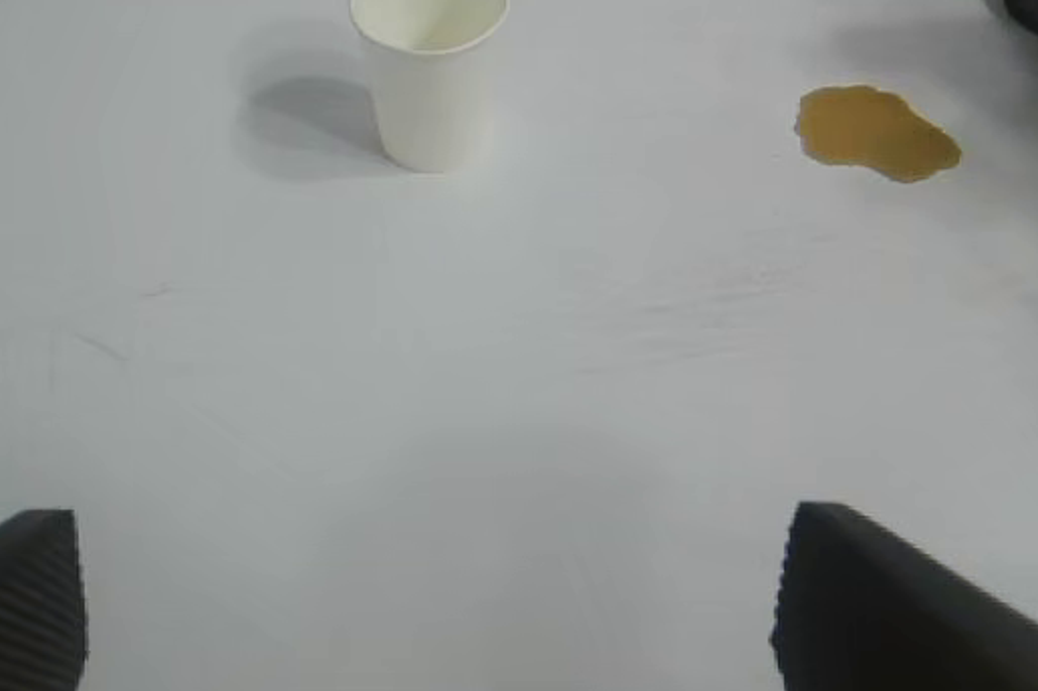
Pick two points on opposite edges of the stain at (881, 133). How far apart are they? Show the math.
Real span ≈ 7.9 cm
Opposite edges: (798, 113), (960, 152)
Apparent span = √((960 − 798)² + (152 − 113)²) = 167 px
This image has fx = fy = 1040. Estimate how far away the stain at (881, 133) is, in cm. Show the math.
Depth = focal length × real span / apparent span = 1040 × 7.9 / 167 = 49.2 cm
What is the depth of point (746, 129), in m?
0.524
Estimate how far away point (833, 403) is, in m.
0.425
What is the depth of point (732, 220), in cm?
48.6
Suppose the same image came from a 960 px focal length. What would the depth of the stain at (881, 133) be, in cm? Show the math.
Depth = focal length × real span / apparent span = 960 × 7.9 / 167 = 45.4 cm
